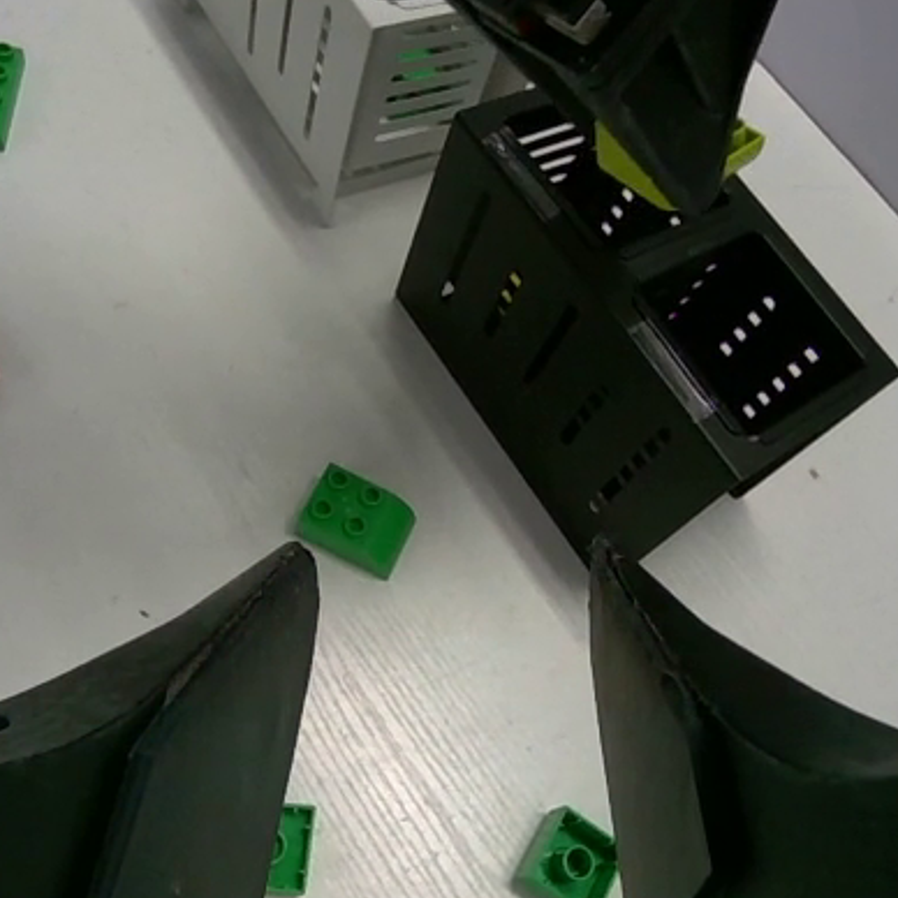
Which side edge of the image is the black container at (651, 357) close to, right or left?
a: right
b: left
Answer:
a: right
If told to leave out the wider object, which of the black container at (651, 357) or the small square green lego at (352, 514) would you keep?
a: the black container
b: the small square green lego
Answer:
b: the small square green lego
